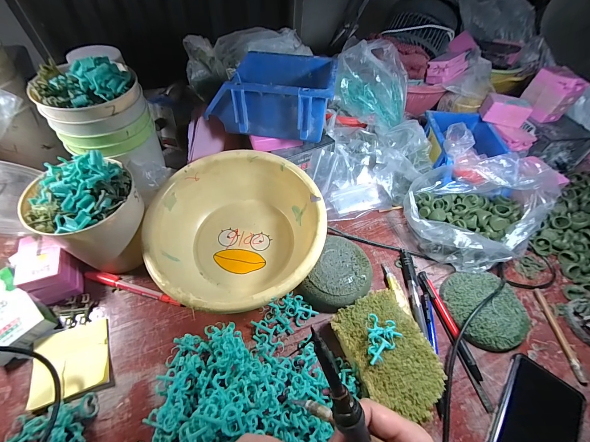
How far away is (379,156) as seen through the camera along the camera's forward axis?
45.9 centimetres

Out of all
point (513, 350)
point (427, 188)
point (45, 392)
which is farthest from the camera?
point (427, 188)

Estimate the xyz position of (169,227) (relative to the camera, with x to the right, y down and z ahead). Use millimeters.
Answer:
(-176, 9, 376)

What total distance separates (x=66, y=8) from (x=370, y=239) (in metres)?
1.143

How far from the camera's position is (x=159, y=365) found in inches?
12.46

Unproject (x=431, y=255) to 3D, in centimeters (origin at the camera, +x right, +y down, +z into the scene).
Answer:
(20.8, 5.3, 41.9)

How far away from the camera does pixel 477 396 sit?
320 mm

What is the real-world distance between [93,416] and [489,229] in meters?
0.559

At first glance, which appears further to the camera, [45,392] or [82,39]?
[82,39]

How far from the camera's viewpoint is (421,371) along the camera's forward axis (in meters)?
0.300

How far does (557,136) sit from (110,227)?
72.6cm

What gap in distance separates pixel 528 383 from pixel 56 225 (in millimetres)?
556

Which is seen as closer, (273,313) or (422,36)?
(273,313)

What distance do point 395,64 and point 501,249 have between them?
375 millimetres

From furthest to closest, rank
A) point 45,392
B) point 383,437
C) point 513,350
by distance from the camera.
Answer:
point 513,350 > point 45,392 > point 383,437

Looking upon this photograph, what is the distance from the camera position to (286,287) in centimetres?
30.0

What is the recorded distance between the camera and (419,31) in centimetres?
56.1

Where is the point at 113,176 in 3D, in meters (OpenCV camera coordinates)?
(-0.208, -0.051, 0.308)

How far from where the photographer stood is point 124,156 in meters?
0.360

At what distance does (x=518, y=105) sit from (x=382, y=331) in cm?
49.6

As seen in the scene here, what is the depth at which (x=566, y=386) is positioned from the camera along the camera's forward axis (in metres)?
0.324

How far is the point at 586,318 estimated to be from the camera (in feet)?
1.270

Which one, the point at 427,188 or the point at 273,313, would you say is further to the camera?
the point at 427,188
